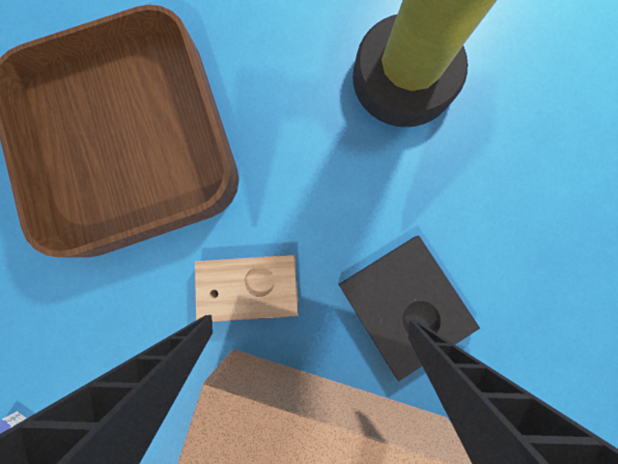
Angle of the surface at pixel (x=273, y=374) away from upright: 0 degrees
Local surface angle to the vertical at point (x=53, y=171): 90 degrees
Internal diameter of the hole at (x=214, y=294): 0.3 inches
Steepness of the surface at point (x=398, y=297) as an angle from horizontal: 0 degrees
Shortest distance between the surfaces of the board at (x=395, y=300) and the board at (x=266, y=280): 1.3 inches
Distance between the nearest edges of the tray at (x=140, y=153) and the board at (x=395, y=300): 4.4 inches
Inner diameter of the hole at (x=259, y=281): 0.9 inches
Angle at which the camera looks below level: 84 degrees
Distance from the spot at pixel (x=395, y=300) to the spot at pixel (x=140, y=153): 9.5 inches
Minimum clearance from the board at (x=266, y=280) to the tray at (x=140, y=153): 1.2 inches
